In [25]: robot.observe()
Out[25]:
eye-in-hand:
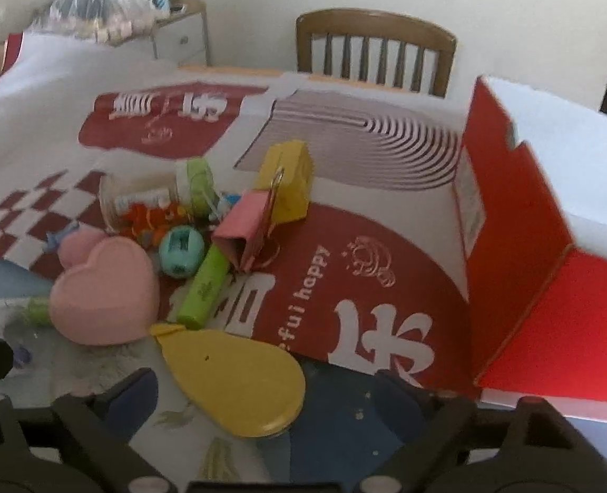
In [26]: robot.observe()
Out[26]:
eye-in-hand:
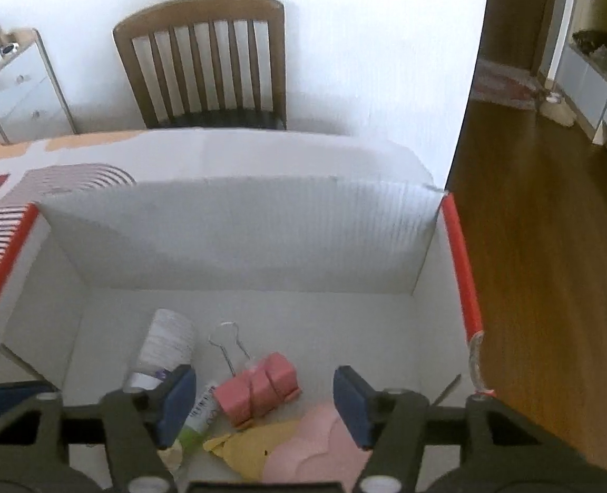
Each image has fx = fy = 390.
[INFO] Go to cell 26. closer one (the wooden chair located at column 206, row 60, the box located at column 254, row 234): the box
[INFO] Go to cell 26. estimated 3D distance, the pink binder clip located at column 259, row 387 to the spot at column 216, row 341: 2.5 inches
